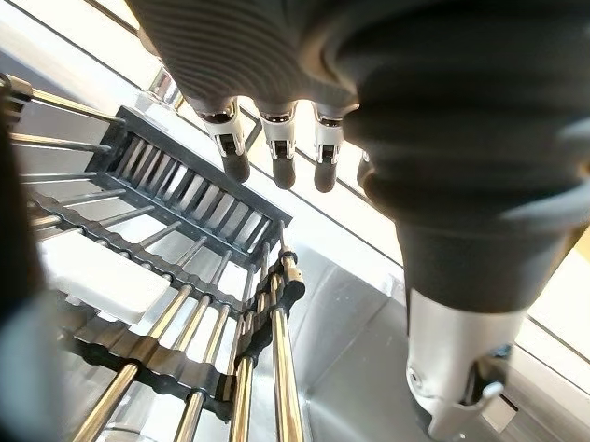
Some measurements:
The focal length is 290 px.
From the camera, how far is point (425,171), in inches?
~2.2 inches

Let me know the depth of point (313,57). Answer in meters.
~0.066 meters

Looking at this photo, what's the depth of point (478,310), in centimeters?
~7.0 centimeters

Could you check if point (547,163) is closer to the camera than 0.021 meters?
no

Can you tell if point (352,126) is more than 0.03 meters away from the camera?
yes

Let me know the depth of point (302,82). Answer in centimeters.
~8.2 centimeters

